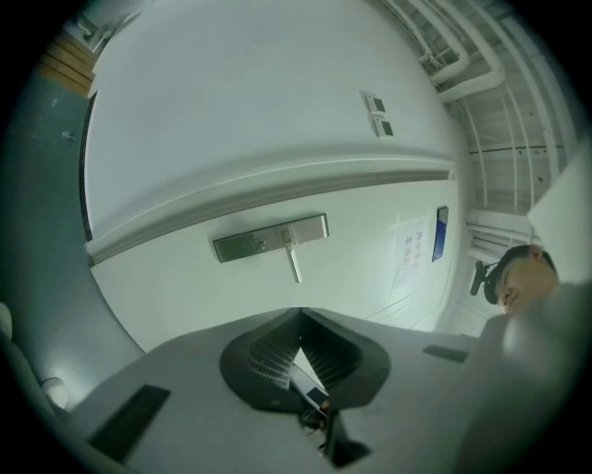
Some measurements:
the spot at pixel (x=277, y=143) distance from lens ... 16.0 inches
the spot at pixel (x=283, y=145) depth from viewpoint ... 16.1 inches
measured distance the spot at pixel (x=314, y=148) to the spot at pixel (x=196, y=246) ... 20.5 inches
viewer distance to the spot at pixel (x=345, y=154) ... 17.4 inches
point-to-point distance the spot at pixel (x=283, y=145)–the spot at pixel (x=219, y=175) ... 9.0 inches
